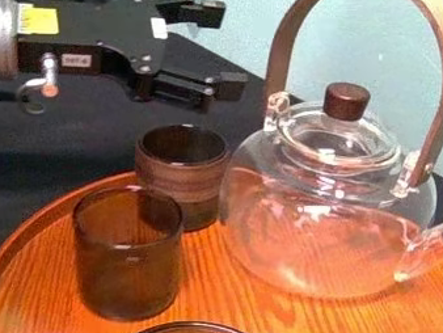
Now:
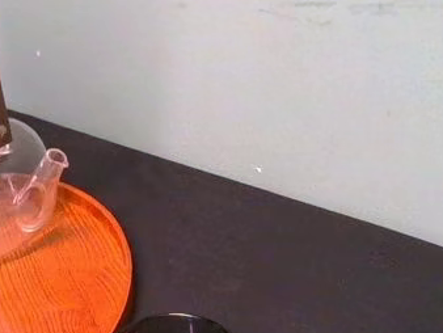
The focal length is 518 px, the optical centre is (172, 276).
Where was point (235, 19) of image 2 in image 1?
out of view
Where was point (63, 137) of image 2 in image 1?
hidden
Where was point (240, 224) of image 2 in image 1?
out of view
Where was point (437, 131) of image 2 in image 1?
out of view
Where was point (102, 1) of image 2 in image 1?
out of view
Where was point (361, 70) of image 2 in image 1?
out of view
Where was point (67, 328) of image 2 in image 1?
out of view
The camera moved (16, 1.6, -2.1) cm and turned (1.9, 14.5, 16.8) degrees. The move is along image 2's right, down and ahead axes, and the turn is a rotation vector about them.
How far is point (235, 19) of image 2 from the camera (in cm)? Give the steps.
Match in image 1: out of view, so can't triangulate
Depth ≈ 41.3 cm
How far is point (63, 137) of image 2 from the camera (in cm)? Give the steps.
Match in image 1: hidden, so can't triangulate
Depth ≈ 58.7 cm
